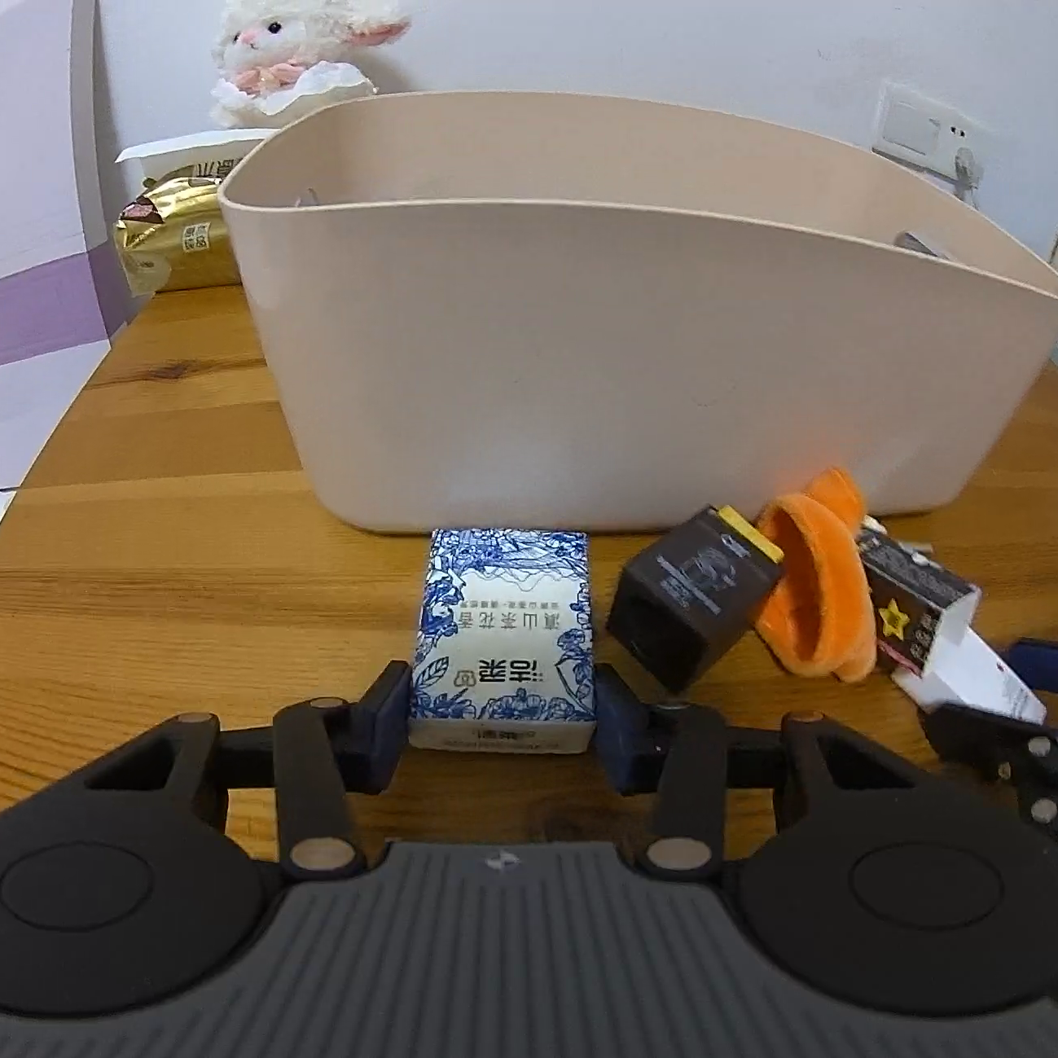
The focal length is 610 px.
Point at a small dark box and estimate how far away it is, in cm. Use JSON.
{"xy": [688, 597], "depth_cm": 15.8}
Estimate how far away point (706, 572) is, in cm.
16.3
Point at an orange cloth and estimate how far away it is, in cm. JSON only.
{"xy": [819, 626], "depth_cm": 16.3}
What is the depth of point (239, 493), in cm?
22.6
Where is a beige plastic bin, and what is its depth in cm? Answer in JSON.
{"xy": [530, 306], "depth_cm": 13.1}
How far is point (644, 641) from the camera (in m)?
0.171
